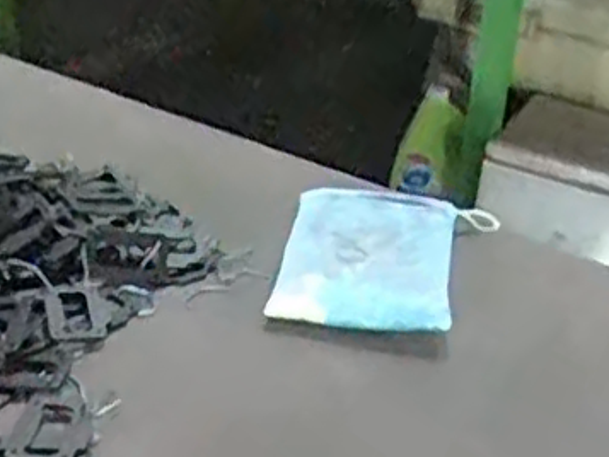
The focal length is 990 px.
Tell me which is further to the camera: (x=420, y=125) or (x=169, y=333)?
(x=420, y=125)

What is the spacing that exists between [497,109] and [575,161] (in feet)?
0.525

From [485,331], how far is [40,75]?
0.528 m

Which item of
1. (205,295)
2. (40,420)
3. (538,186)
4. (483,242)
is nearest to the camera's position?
(40,420)

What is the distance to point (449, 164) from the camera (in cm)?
187.5

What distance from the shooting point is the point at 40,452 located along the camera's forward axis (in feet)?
1.727

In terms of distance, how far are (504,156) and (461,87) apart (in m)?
0.397

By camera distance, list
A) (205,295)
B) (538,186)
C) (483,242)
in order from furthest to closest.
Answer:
(538,186) > (483,242) > (205,295)

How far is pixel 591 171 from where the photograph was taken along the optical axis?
1.652 meters

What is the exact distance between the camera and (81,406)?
0.559m

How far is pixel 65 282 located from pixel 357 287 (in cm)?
18.8

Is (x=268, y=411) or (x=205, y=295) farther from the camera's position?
(x=205, y=295)

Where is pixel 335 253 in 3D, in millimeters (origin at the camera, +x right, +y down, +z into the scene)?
(22, 17, 685)

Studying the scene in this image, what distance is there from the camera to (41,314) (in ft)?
2.040

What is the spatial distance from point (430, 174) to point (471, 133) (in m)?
0.188

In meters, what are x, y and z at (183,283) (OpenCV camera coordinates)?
(-0.082, 0.038, 0.687)

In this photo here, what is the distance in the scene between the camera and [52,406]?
0.557 metres

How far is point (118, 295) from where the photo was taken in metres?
0.660

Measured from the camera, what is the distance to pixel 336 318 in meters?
0.637

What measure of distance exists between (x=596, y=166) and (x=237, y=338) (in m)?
1.183

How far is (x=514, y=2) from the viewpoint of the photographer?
1.564m

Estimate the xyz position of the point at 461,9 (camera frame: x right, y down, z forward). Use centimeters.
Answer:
(31.0, -43.3, 195.0)

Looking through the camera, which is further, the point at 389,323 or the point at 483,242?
the point at 483,242
